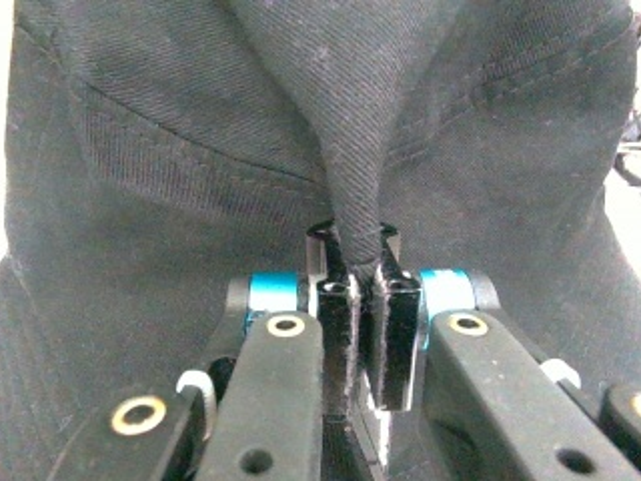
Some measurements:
If I'm looking through this camera, how far away is the point at (279, 363)? I need it in millimetres.
65
If I'm looking through this camera, how far away is the point at (13, 351)? I need it in millimetres.
163
If I'm looking through this camera, how far away is the point at (39, 151)? I need it in millimetres.
147
If I'm looking through this camera, how far away is the point at (133, 231)? I need it in millimetres.
140
If I'm looking through this camera, how far away is the point at (447, 301)? I need it in millimetres.
86
If I'm looking through this camera, how far away is the point at (347, 65)? I need it in millimetres.
93
How far off is the point at (493, 171) from whoever took this picture? I need it in millimetres.
169
